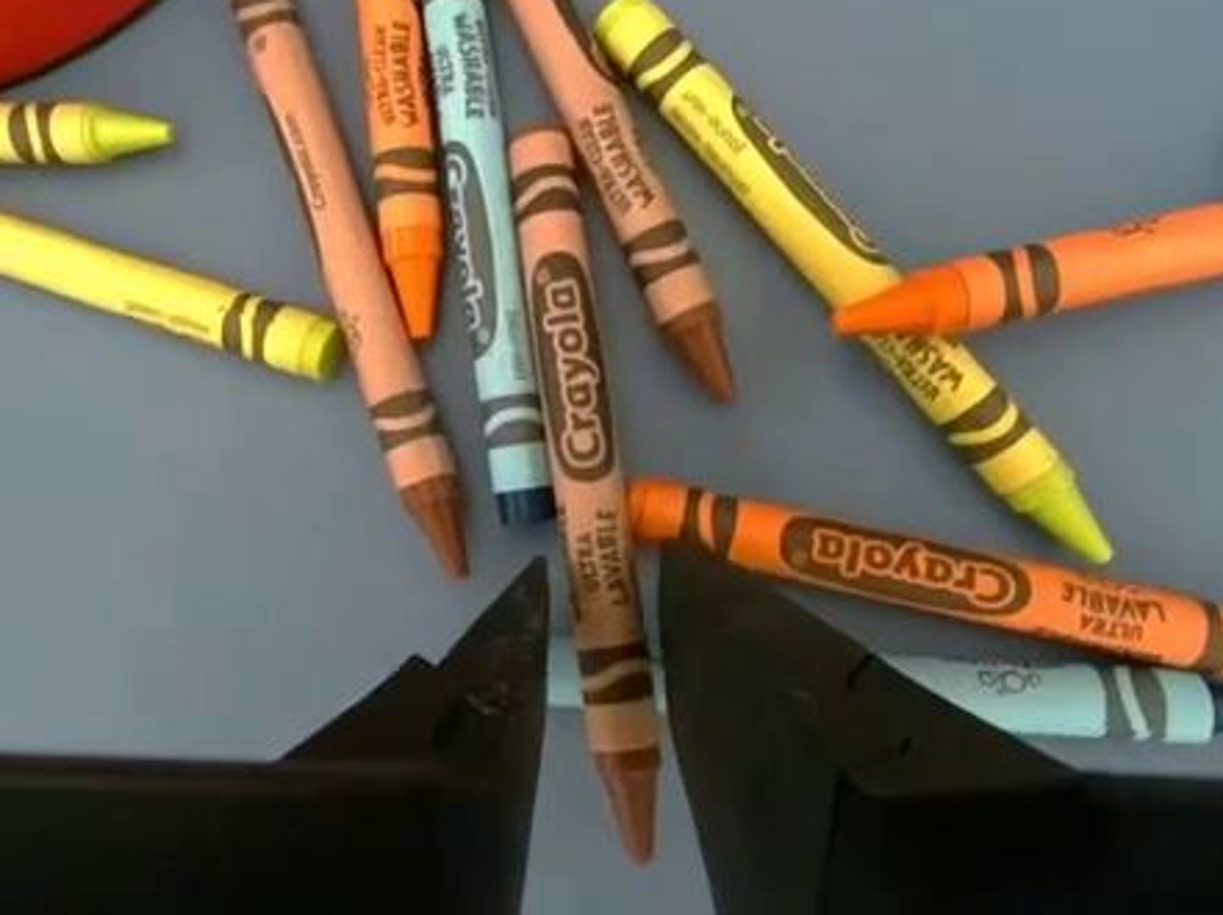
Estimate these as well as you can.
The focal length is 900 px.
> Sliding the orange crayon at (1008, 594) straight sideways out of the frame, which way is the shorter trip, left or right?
Right.
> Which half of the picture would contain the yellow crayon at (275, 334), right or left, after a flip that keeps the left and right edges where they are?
Left.
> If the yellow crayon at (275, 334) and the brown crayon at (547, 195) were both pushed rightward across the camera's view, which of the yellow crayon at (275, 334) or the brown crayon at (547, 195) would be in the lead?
The brown crayon.
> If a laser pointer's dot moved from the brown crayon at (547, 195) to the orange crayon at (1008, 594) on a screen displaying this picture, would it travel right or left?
Right.
